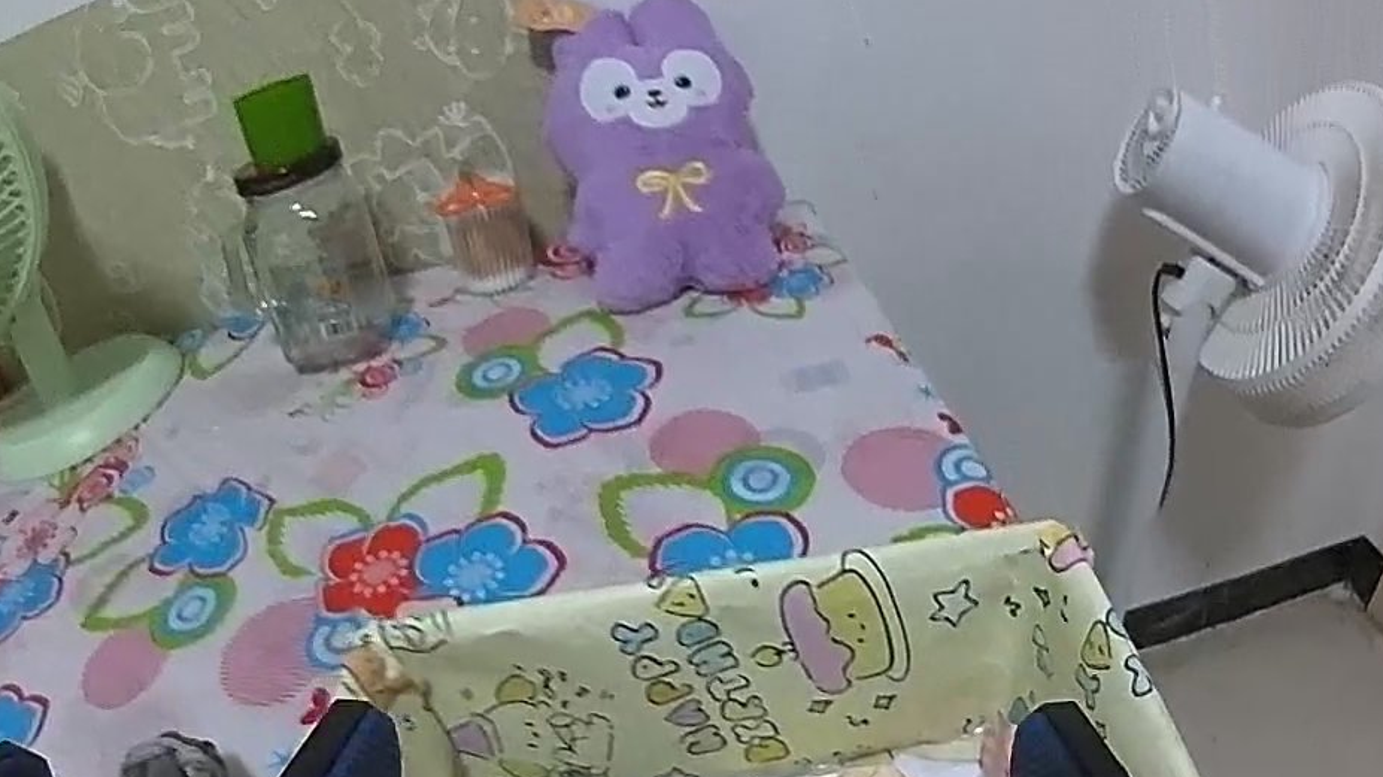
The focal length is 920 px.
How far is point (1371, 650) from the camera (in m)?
1.103
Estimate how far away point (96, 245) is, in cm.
61.5
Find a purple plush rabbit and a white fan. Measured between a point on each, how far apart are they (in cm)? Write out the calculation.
Purple plush rabbit: at (648, 111), depth ≈ 54.6 cm
White fan: at (1327, 225), depth ≈ 54.4 cm
Gap across the image ≈ 49.4 cm
Depth gap = 54.6 − 54.4 = 0.2 cm
Total distance = √(gap across the image² + depth gap²) = √(49.4² + 0.2²) = 49.4 cm
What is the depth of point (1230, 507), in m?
1.031
